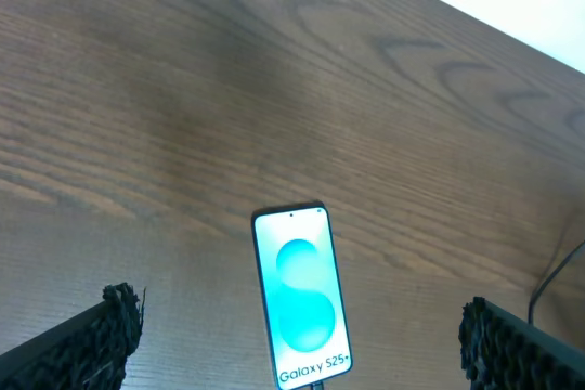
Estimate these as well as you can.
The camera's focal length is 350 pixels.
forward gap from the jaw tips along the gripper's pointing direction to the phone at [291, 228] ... 20.9 cm
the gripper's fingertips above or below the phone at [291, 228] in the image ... below
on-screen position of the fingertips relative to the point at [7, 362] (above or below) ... above
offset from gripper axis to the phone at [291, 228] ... 0.8 cm left; 9.8 cm down
